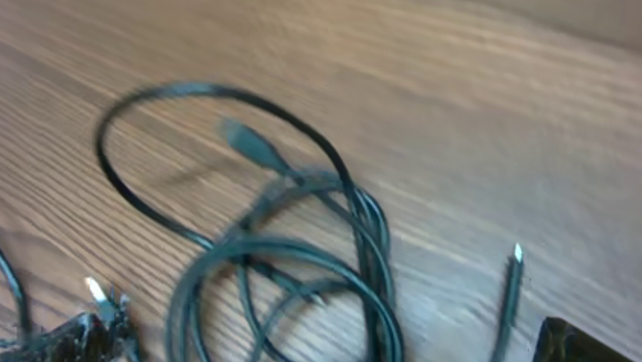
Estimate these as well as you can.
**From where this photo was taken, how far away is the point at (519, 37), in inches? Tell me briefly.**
Close to 11.4 inches.

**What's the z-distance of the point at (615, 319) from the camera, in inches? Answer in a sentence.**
That's 8.8 inches.

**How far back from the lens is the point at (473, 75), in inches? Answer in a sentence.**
The point at (473, 75) sits about 11.3 inches away.

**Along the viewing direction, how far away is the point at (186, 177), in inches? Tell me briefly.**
Close to 11.6 inches.

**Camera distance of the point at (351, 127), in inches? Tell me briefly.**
Roughly 11.3 inches.

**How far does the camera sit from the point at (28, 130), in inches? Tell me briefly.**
Roughly 13.0 inches from the viewpoint.

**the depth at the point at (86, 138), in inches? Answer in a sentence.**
It's 12.6 inches away.

